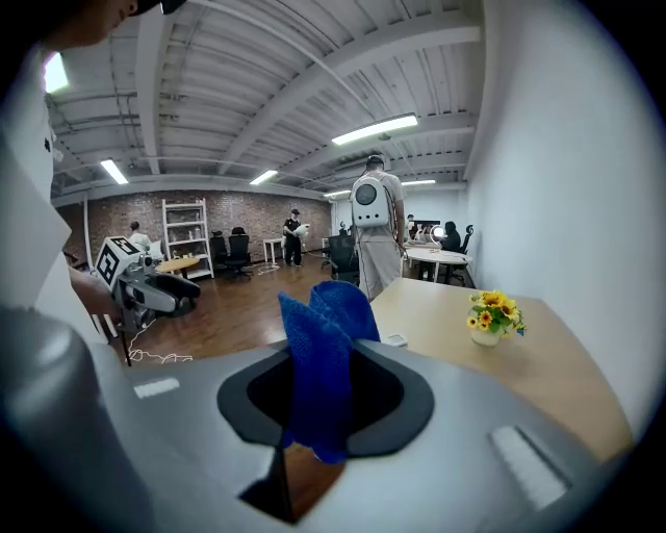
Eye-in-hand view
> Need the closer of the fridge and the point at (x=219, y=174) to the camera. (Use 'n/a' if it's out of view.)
n/a
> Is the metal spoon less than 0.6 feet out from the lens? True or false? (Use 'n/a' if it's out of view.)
n/a
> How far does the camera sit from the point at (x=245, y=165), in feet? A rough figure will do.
Roughly 9 feet.
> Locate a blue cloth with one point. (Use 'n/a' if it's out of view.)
(x=324, y=355)
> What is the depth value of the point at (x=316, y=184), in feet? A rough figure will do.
Roughly 17 feet.
